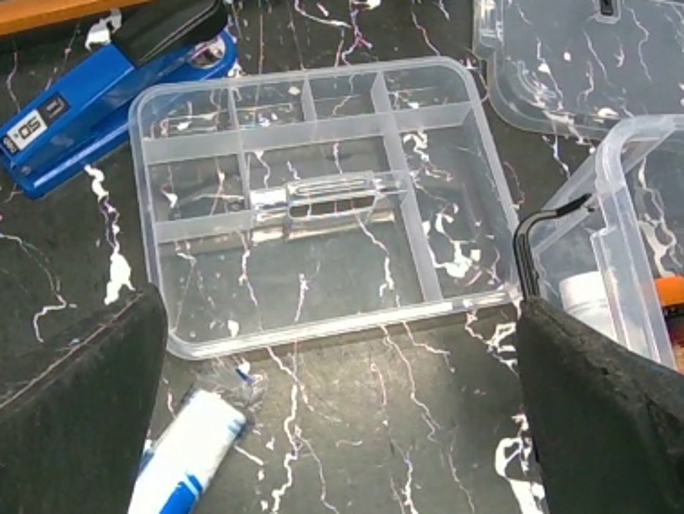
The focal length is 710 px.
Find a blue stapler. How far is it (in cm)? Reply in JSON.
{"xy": [174, 40], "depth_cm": 38.2}
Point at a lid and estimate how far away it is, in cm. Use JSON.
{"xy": [608, 20], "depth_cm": 47.4}
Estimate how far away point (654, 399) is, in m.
0.090
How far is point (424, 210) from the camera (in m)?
0.423
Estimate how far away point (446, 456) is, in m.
0.373
